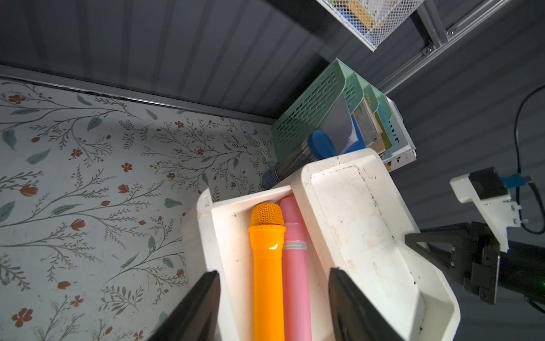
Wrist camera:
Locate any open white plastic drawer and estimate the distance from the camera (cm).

<226, 237>, 24.8 cm

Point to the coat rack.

This photo doesn't show any coat rack.

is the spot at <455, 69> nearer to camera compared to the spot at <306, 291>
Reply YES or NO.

NO.

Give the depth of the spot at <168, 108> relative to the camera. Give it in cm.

Approximately 45.6 cm.

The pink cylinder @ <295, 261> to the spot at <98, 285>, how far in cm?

It comes to 28.3 cm.

